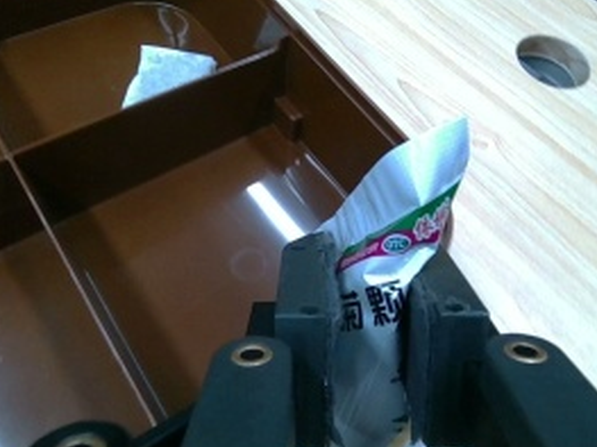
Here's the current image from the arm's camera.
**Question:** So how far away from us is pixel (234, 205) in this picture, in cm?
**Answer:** Around 23.9cm.

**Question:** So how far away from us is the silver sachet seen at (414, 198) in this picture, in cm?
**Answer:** Around 8.6cm.

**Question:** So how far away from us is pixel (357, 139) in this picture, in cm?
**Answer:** Around 21.6cm.

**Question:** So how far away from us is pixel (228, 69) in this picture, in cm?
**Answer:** Around 21.6cm.

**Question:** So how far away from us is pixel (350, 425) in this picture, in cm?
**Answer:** Around 8.8cm.

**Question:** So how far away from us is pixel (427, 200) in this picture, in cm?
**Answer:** Around 8.6cm.

